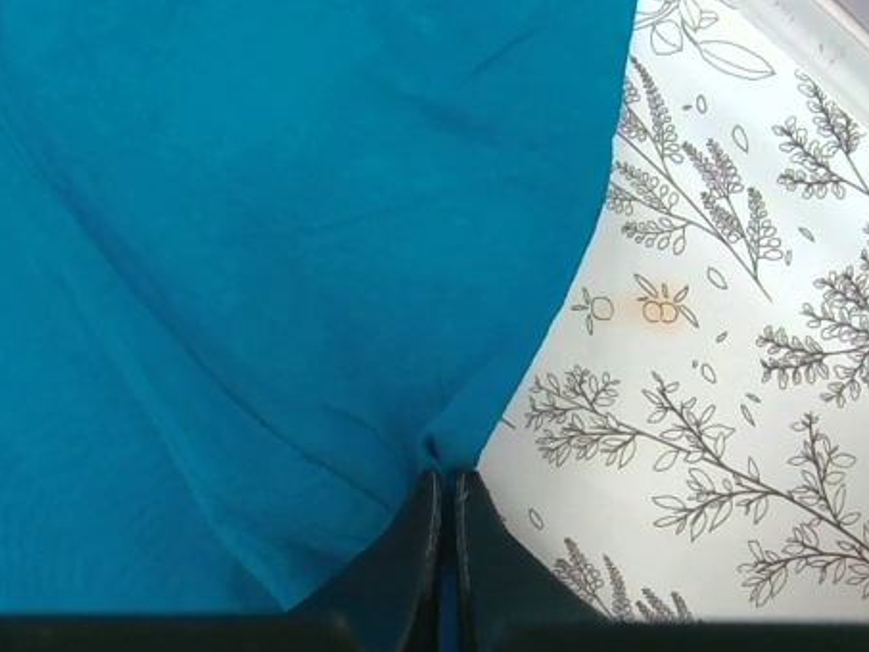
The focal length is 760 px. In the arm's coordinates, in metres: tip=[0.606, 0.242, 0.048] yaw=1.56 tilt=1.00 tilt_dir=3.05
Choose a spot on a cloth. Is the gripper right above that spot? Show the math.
Cloth: pixel (219, 204)
Where the gripper would land: (438, 486)
Error right in the picture ≈ -0.052 m
Error up in the picture ≈ 0.065 m
Picture right, in the arm's axes = (cos(yaw), sin(yaw)) = (cos(1.56), sin(1.56)) = (0.011, 1.000)
Picture up, in the arm's axes = (-sin(yaw), cos(yaw)) = (-1.000, 0.011)
Move = error right × picture right + error up × picture up = -0.052 × (0.011, 1.000) + 0.065 × (-1.000, 0.011) = (-0.066, -0.051) m
Target = tip + move = (0.606, 0.242) + (-0.066, -0.051) = (0.540, 0.191) m
Length of the move = √((-0.066)² + (-0.051)²) = 0.083 m
Lined up (within 0.02 m)? 0.083 ≥ 0.02, so no
